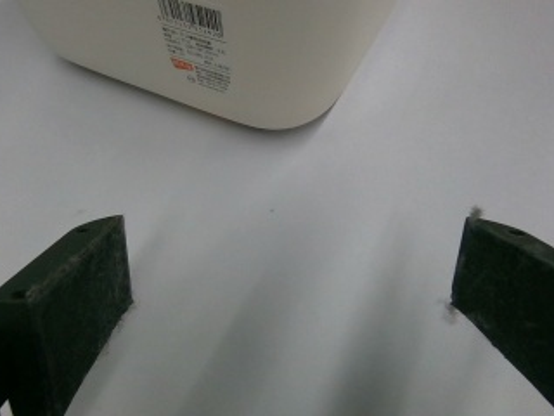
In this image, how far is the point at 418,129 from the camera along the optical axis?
177 mm

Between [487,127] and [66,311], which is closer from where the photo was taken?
[66,311]

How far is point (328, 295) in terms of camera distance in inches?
5.41

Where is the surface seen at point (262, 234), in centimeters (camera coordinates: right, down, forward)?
(-0.6, 1.1, 15.0)

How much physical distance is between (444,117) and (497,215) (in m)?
0.054

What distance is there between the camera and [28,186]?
0.533 feet

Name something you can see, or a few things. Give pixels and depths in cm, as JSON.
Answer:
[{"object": "barcode label", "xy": [196, 44], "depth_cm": 13.2}]

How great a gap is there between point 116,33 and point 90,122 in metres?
0.052

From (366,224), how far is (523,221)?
0.062 metres

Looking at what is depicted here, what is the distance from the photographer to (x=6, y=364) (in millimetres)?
59

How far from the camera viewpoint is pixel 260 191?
0.525 feet

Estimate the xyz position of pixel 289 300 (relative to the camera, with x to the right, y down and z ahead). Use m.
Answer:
(0.005, 0.034, 0.136)

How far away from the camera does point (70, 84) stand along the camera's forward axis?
0.639 feet

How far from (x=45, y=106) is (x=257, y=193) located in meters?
0.123

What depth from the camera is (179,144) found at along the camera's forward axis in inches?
6.82

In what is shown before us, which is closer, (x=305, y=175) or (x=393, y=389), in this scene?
(x=393, y=389)

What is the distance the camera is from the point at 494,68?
0.646 feet
